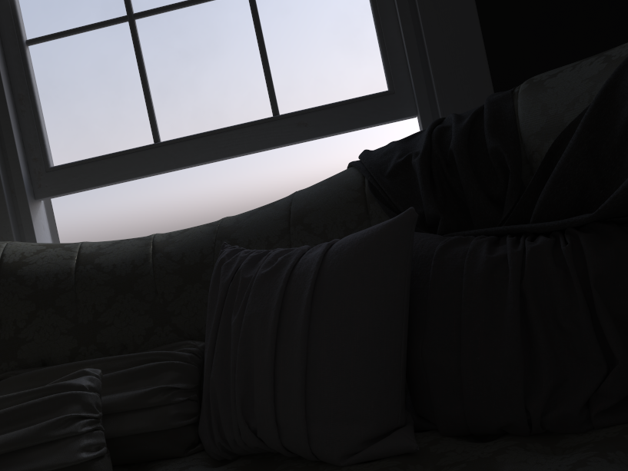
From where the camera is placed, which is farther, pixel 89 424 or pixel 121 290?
pixel 121 290

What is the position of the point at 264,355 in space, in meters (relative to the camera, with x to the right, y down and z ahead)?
(-0.10, 0.23, 1.32)

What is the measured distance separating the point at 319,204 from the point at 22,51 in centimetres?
135

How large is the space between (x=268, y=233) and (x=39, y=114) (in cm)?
116

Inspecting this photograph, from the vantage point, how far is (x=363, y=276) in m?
1.30

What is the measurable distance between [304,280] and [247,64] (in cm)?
122

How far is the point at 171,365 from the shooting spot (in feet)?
5.09

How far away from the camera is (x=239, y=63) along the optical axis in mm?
2345

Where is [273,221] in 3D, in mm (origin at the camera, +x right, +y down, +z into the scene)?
(-105, -36, 1757)

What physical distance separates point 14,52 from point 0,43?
0.06 meters

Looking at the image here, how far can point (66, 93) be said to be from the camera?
7.87ft

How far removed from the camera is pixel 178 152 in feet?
7.69

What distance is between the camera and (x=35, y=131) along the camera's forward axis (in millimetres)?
2386

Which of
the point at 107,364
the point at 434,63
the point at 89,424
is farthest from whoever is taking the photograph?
the point at 434,63

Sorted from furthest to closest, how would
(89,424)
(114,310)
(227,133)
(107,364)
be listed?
(227,133)
(114,310)
(107,364)
(89,424)

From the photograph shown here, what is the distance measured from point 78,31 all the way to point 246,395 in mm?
1624

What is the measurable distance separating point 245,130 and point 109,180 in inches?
20.1

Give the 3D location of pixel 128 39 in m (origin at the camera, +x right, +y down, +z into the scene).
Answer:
(-0.65, -0.68, 2.38)

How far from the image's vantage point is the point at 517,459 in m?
1.09

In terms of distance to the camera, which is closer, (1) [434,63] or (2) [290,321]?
(2) [290,321]

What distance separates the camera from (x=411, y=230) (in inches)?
52.8

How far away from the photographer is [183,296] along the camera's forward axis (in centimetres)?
171

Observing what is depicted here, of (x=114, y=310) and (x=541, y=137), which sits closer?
(x=541, y=137)
